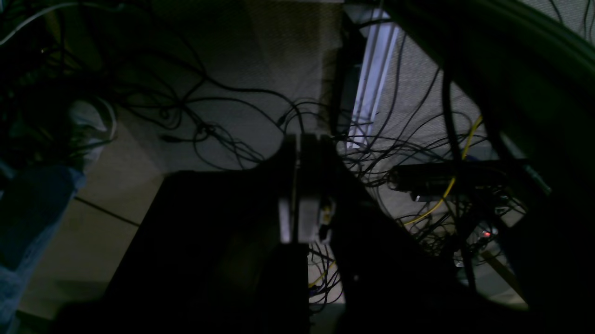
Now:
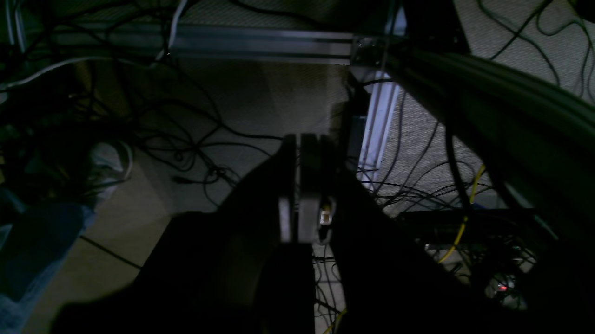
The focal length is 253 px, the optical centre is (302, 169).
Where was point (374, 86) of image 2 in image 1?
[371, 28]
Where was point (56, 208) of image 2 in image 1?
[43, 171]
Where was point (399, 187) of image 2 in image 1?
[393, 141]
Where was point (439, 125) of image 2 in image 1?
[440, 73]
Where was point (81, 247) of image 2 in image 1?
[76, 208]
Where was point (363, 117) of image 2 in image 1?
[358, 65]
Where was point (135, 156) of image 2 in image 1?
[118, 114]
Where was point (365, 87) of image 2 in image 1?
[361, 30]
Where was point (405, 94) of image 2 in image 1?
[405, 38]
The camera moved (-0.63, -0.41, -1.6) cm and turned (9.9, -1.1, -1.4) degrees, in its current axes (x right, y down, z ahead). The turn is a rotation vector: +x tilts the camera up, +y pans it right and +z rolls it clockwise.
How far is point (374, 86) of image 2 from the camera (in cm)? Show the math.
In image 1: (371, 28)
Lens distortion: small
Without the rotation = (371, 28) rotated by (-9.9, 1.1, 1.4) degrees = (374, 82)
Parallax in y = 82 - 86 = -4 px, too small to triangulate
Depth ≈ 56.2 cm
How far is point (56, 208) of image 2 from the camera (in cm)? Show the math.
In image 1: (43, 171)
Lens distortion: small
Without the rotation = (43, 171) rotated by (-9.9, 1.1, 1.4) degrees = (49, 208)
Parallax in x = 49 - 56 = -7 px, too small to triangulate
Depth ≈ 65.7 cm
